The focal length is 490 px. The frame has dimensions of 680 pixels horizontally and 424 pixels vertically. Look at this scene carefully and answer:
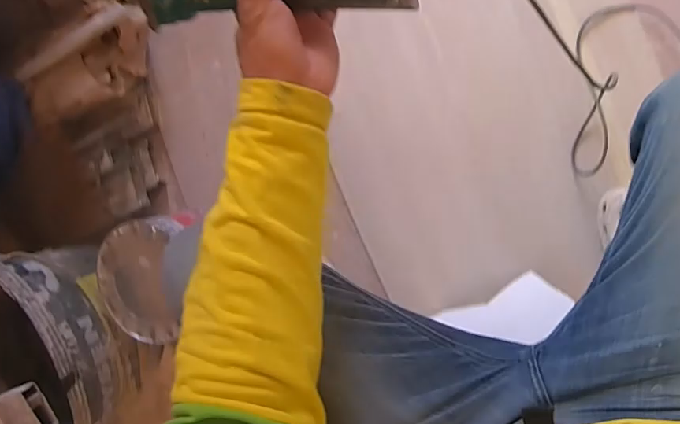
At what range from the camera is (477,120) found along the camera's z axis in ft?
2.45

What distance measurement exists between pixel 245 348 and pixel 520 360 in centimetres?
25.5

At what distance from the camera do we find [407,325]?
0.42 meters

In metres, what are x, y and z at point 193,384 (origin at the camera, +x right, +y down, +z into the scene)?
(-0.105, 0.115, 0.308)

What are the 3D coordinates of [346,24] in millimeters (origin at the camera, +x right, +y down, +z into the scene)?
(0, -301, 758)

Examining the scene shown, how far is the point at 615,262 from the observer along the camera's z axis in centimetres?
38.6

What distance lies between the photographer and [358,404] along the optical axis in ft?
1.25

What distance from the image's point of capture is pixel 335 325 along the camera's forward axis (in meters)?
0.39

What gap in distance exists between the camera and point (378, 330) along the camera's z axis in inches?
16.09

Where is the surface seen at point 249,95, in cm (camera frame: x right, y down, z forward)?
(-6.3, -7.4, 31.5)

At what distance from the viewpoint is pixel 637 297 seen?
13.77 inches

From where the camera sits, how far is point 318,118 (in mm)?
330

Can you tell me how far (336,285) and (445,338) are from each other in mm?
113

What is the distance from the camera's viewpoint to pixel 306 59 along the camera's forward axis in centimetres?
32.0
